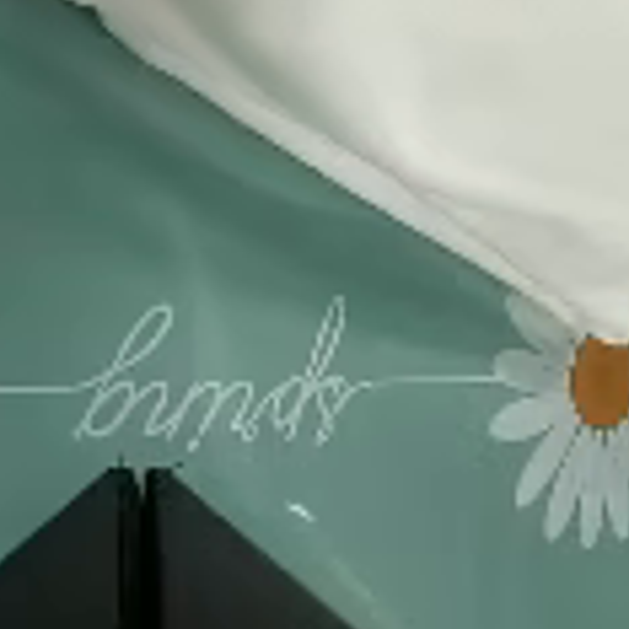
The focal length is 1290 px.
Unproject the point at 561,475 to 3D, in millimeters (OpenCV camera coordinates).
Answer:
(87, 58, 474)

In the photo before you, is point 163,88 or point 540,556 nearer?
point 163,88

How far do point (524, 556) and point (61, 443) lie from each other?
193 millimetres

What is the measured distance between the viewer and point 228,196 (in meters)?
0.372

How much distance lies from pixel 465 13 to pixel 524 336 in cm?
11.3

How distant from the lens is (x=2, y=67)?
324 mm

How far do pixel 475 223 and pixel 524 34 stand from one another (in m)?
0.063

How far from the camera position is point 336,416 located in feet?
1.320

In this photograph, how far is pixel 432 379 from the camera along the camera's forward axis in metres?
0.429

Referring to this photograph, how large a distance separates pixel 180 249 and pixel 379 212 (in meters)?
0.076

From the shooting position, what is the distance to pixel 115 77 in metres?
0.346

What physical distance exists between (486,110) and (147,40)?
0.123m

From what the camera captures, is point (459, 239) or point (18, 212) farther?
point (459, 239)

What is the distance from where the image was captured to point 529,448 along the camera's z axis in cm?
46.2

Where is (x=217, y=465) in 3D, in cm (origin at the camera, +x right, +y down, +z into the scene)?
(-2.8, 4.4, 37.5)

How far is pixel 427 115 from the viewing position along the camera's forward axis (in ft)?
1.337

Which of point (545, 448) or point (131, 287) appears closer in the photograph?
point (131, 287)

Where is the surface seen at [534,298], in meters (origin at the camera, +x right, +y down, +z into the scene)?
(0.076, -0.006, 0.459)

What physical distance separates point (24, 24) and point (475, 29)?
6.14 inches

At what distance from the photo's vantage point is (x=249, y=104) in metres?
0.375

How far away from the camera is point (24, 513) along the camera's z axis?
335 millimetres
